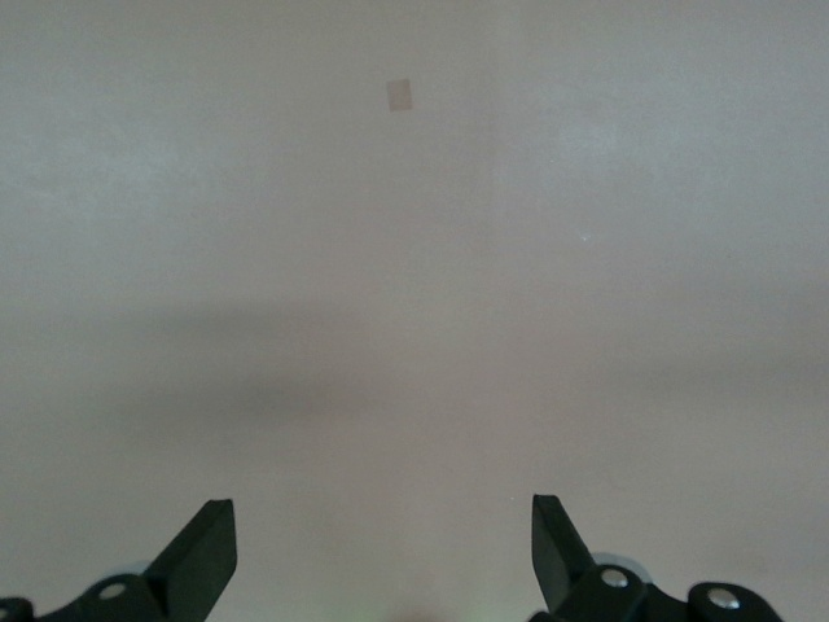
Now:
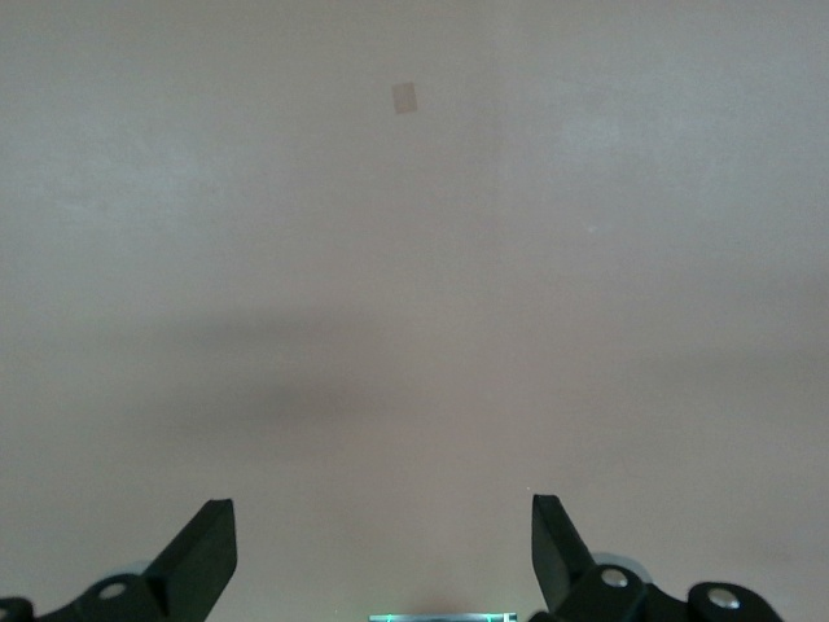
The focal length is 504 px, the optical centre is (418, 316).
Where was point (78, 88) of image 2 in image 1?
[48, 66]
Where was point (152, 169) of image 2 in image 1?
[128, 157]
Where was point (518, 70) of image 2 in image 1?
[517, 72]
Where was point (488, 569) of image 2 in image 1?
[469, 580]
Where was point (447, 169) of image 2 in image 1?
[441, 170]
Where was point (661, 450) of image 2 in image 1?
[645, 461]
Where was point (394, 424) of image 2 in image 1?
[377, 431]
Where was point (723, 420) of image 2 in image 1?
[707, 433]
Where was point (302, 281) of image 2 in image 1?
[286, 281]
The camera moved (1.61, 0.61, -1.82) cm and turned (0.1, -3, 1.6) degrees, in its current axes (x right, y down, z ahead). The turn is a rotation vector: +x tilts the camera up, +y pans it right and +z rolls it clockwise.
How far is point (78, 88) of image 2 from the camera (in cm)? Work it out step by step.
In image 1: (48, 66)
Lens distortion: small
With the camera's turn undone = (48, 66) rotated by (-0.1, 3, -1.6) degrees = (81, 86)
Shift in x = 81 - 78 = 3 px, too small to triangulate
Depth by eye ≈ 54.1 cm
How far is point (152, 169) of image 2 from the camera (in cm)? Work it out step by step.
In image 1: (128, 157)
Lens distortion: small
With the camera's turn undone = (128, 157) rotated by (-0.1, 3, -1.6) degrees = (158, 170)
Shift in x = 158 - 152 = 6 px, too small to triangulate
Depth by eye ≈ 55.6 cm
